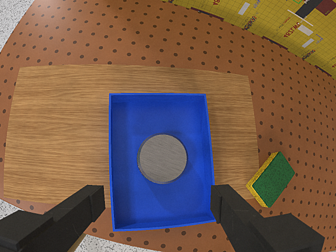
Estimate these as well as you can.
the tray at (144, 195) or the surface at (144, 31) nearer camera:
The tray at (144, 195)
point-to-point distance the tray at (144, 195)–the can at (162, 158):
7.6 centimeters
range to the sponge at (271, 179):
36.5 centimeters
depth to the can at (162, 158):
32.8 centimeters
